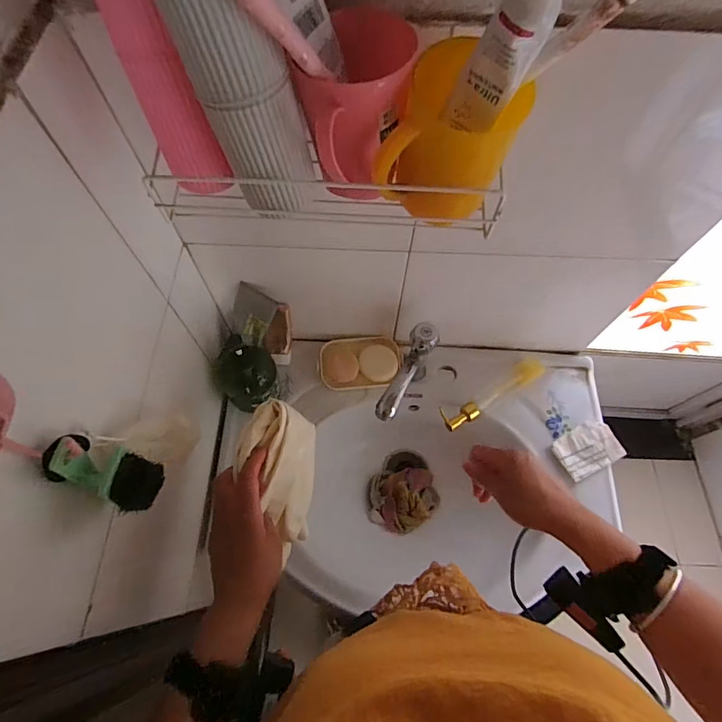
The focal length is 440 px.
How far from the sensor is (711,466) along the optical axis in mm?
1324

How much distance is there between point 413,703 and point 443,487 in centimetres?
51.8

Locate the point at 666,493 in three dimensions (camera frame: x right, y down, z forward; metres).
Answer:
(0.988, 0.429, 1.419)

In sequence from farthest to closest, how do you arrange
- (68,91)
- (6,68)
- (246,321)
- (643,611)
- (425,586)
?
1. (246,321)
2. (425,586)
3. (643,611)
4. (68,91)
5. (6,68)

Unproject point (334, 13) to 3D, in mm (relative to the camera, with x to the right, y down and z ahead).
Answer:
(-19, -239, 299)

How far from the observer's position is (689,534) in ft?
4.422

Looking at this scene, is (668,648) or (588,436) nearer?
(668,648)

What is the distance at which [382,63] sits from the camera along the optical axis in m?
0.318

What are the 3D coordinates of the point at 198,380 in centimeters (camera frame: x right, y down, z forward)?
(-22.4, 2.7, 59.8)

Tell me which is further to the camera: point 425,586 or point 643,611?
point 425,586

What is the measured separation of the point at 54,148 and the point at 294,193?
0.173 metres

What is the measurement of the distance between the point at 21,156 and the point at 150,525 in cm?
36.9

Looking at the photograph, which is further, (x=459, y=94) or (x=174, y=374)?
(x=174, y=374)

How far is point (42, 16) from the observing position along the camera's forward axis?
29.7cm

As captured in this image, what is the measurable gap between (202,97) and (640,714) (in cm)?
43.9

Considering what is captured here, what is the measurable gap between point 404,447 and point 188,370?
388 mm

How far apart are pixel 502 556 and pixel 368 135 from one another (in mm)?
623

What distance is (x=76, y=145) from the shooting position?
1.091 ft

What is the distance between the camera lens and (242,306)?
0.636m

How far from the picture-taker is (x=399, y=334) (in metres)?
0.724

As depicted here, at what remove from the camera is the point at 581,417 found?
70.7 cm

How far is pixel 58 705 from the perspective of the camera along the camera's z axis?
1.138 ft

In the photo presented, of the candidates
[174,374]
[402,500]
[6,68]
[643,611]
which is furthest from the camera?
[402,500]
